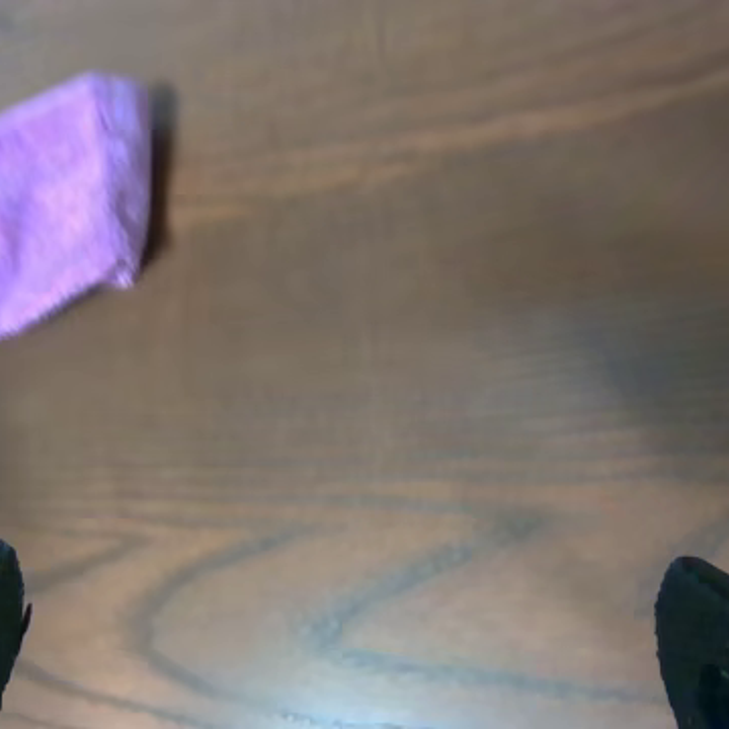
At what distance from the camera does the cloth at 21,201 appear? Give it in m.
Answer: 0.392 m
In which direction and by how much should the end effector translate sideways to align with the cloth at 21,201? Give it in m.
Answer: Left 0.191 m
